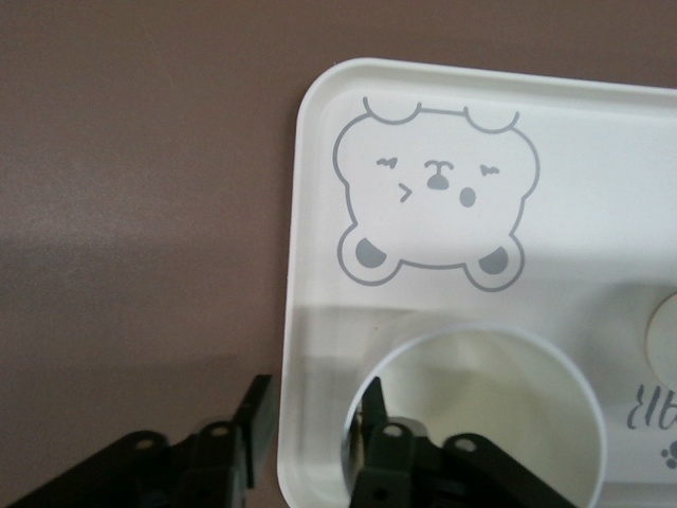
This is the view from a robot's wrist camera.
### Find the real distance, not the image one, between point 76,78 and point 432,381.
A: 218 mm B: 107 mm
A

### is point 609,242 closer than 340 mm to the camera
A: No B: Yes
B

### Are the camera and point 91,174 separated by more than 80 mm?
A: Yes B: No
A

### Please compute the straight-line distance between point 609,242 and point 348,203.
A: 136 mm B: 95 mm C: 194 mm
A

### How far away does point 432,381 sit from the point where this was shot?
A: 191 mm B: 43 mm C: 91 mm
A

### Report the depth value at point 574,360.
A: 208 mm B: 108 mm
A

